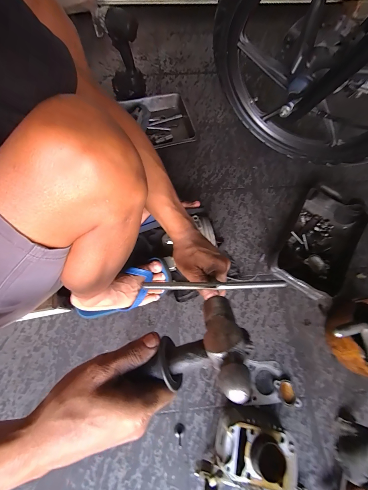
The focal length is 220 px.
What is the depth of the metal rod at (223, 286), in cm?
29.5
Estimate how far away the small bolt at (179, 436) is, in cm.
48.2
